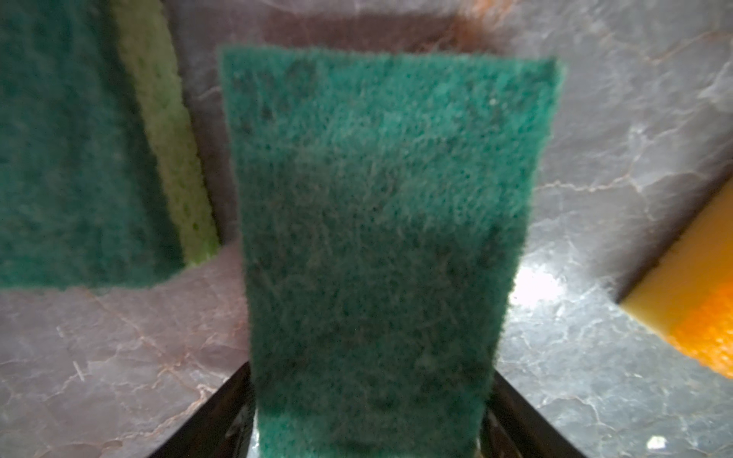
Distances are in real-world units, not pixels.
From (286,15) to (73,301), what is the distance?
120mm

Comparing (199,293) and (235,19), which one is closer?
(235,19)

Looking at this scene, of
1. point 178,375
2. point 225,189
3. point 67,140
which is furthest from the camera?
point 178,375

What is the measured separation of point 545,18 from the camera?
0.208 ft

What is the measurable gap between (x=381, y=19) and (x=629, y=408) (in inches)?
6.03

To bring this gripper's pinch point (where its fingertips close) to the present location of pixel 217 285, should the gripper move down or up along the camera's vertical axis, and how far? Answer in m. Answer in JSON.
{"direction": "up", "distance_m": 0.032}

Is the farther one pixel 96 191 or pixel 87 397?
pixel 87 397

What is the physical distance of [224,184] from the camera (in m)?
0.08

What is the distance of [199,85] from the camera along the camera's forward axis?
0.07 meters

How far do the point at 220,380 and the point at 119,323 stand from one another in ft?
0.14

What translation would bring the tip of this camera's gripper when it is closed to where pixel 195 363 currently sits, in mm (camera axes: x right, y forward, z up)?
(-65, 7, 1)

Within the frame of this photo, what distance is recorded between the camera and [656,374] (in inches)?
3.66

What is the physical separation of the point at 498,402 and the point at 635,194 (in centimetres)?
6.9

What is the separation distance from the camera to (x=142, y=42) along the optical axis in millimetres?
60

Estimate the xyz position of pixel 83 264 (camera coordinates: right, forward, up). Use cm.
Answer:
(-7.1, 6.5, -0.9)

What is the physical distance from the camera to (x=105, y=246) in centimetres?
6.3

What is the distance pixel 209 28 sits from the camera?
0.07 m

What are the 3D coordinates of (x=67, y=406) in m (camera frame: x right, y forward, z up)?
(-0.129, 0.112, -0.073)

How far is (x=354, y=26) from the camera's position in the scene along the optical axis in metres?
0.07

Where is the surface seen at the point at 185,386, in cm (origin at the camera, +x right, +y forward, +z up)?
(-7.3, 10.5, -6.1)

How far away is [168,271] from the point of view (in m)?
0.07

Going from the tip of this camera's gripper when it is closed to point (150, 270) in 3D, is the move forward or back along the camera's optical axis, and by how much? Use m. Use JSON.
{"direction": "back", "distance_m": 0.032}

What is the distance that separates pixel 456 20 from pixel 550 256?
0.07m

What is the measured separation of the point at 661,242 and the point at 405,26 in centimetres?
9.7

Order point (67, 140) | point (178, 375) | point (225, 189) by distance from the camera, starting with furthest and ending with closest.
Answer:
point (178, 375) > point (225, 189) > point (67, 140)

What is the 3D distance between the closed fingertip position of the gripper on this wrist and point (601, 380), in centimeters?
8.9

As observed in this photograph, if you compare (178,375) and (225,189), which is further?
(178,375)
